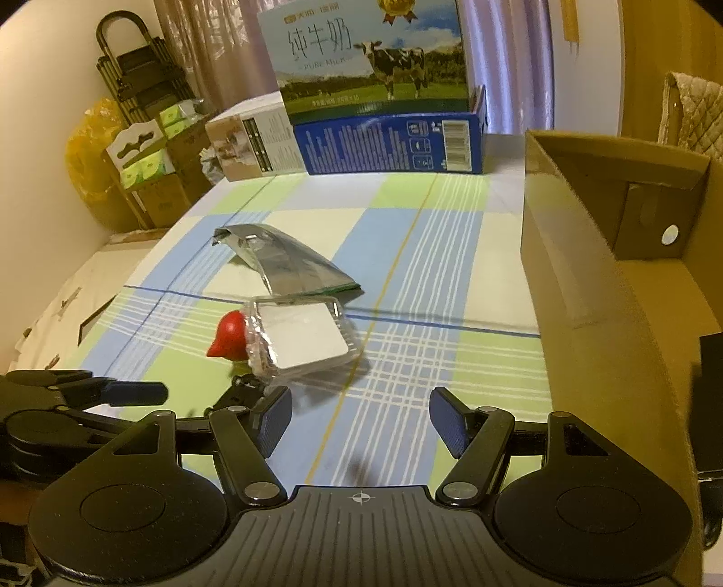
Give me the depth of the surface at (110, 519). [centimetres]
3.9 cm
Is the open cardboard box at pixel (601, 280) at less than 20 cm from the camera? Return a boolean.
True
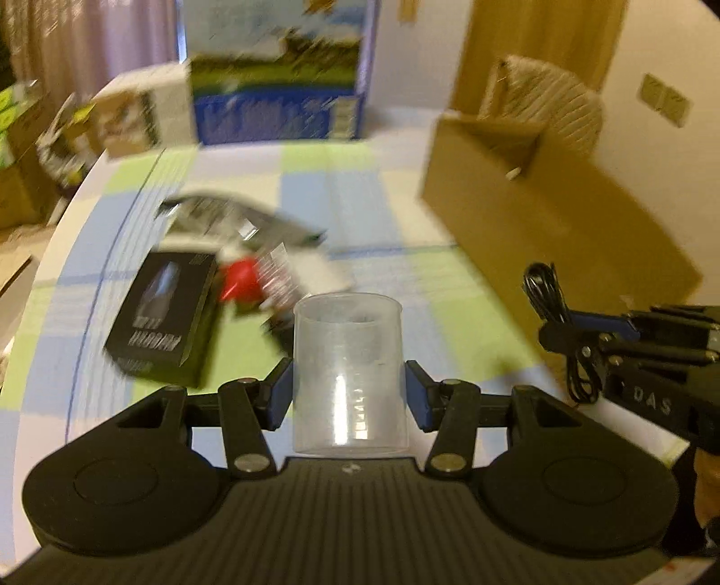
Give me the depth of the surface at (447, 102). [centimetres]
72.2 cm
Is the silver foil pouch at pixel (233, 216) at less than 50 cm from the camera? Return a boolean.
True
